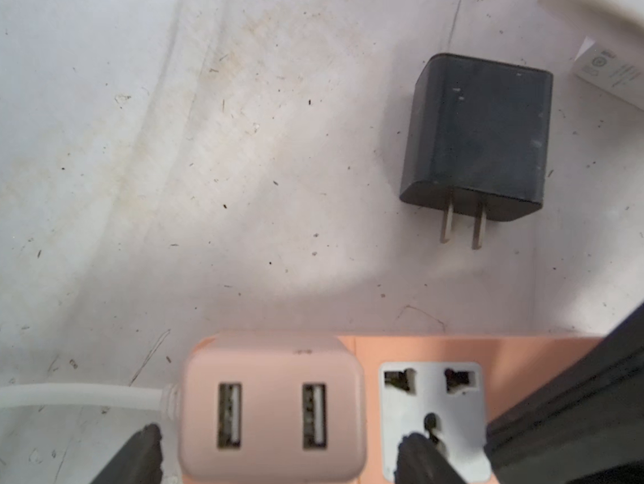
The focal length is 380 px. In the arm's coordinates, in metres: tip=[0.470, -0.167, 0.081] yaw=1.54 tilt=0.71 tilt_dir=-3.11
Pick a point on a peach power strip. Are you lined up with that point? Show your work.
Peach power strip: pixel (520, 362)
Where the gripper would land if lowered straight down: (283, 455)
Error right in the image ~ 0.074 m
Error up in the image ~ 0.019 m
Image right, in the arm's axes = (cos(yaw), sin(yaw)) = (cos(1.54), sin(1.54)) = (0.031, 1.000)
Image up, in the arm's axes = (-sin(yaw), cos(yaw)) = (-1.000, 0.031)
Move = error right * image right + error up * image up = 0.074 * (0.031, 1.000) + 0.019 * (-1.000, 0.031) = (-0.017, 0.075) m
Goal = tip + move = (0.470, -0.167) + (-0.017, 0.075) = (0.453, -0.092) m
Distance to move = sqrt((-0.017)**2 + 0.075**2) = 0.077 m
Lined up (within 0.02 m)? 0.077 >= 0.02, so no
